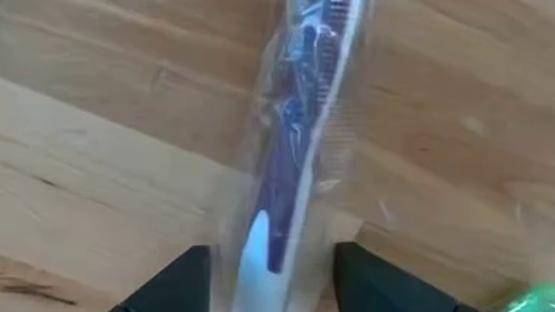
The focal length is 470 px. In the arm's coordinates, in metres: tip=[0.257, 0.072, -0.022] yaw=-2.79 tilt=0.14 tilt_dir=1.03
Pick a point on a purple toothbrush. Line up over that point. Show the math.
Purple toothbrush: pixel (297, 166)
Going straight down, the gripper lands at: (281, 259)
Gap right in the picture ≈ 0.001 m
Gap up in the picture ≈ 0.027 m
Picture right, in the arm's axes = (cos(yaw), sin(yaw)) = (cos(-2.79), sin(-2.79)) = (-0.939, -0.344)
Picture up, in the arm's axes = (-sin(yaw), cos(yaw)) = (0.344, -0.939)
Move = gap right × picture right + gap up × picture up = 0.001 × (-0.939, -0.344) + 0.027 × (0.344, -0.939) = (0.008, -0.026) m
New position = tip + move = (0.257, 0.072) + (0.008, -0.026) = (0.265, 0.046) m
Distance to move = √(0.008² + (-0.026)²) = 0.027 m
Lined up to begin with (within 0.02 m)? 0.027 ≥ 0.02, so no
